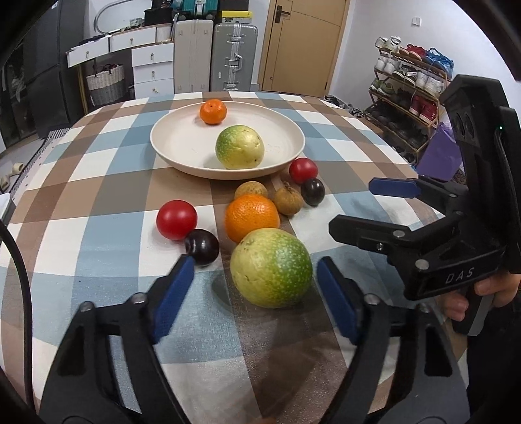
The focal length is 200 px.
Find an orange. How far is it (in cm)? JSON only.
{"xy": [252, 216], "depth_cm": 15.2}
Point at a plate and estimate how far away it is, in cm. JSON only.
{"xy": [169, 149], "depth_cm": 26.1}
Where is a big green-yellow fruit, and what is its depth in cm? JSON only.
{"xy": [272, 267], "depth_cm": 11.2}
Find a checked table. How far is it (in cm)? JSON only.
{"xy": [97, 260], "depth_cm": 13.8}
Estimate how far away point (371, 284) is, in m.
0.156
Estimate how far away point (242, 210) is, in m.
0.154
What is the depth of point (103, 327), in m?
0.052
